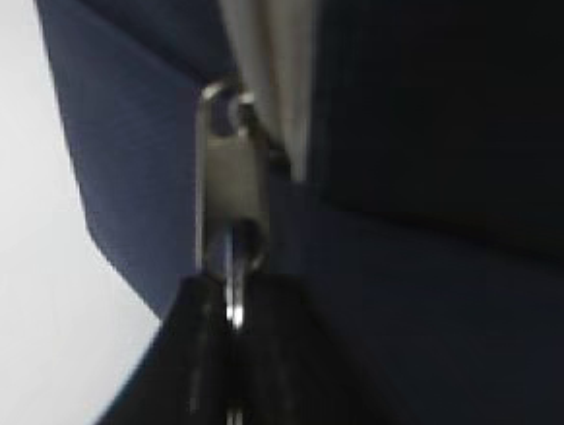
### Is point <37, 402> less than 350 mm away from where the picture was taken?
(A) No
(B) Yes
B

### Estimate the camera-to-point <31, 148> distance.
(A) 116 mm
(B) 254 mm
B

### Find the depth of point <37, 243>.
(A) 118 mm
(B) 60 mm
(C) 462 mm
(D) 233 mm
D

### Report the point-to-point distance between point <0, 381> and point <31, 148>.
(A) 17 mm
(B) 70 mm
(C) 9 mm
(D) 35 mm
B

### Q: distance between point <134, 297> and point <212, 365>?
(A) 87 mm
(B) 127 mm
B

